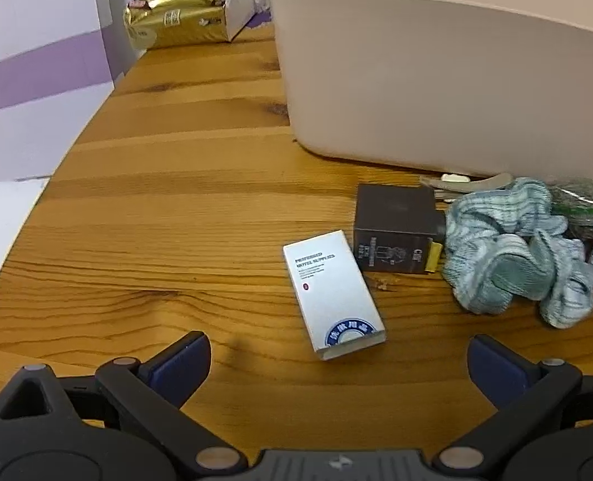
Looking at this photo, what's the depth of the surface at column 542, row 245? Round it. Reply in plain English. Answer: By my estimate, the surface at column 542, row 245 is 16 centimetres from the camera.
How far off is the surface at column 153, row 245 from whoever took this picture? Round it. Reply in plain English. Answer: The surface at column 153, row 245 lies at roughly 24 centimetres from the camera.
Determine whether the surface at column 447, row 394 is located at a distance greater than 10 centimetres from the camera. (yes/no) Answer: Yes.
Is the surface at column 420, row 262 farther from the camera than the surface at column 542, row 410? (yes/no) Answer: Yes.
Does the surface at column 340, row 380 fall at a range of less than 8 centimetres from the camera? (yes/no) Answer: No.
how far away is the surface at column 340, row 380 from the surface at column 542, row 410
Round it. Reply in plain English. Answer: As the crow flies, the surface at column 542, row 410 to the surface at column 340, row 380 is 11 centimetres.
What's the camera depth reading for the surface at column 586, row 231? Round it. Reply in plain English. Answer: Along the camera's viewing axis, the surface at column 586, row 231 is 19 centimetres out.
